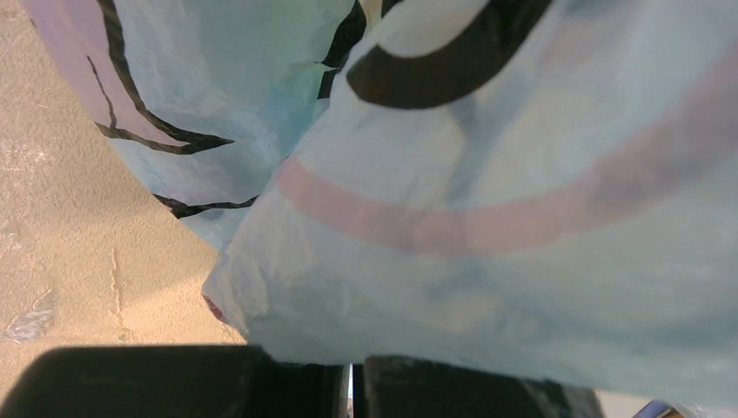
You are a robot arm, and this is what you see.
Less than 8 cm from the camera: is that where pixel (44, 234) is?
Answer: Nope
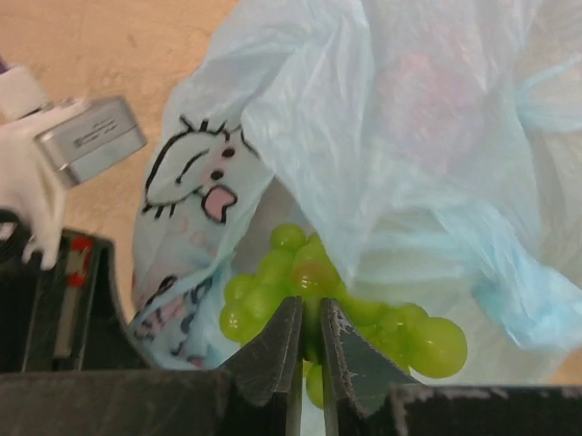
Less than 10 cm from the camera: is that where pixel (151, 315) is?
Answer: Nope
